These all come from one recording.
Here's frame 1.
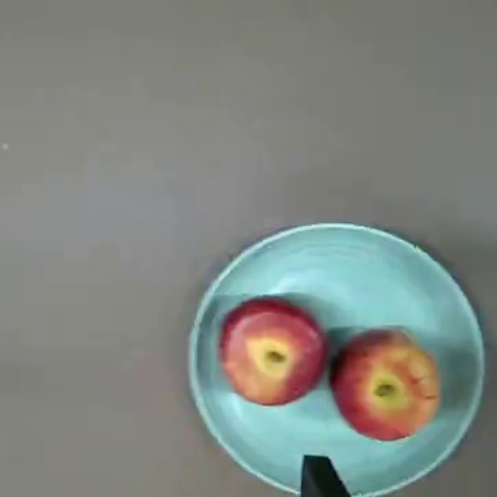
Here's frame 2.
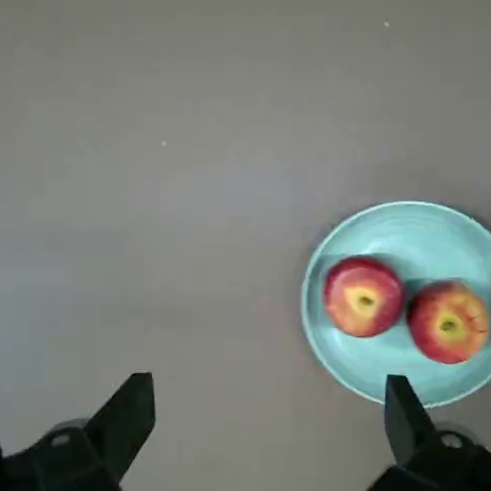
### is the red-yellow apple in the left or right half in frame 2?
right

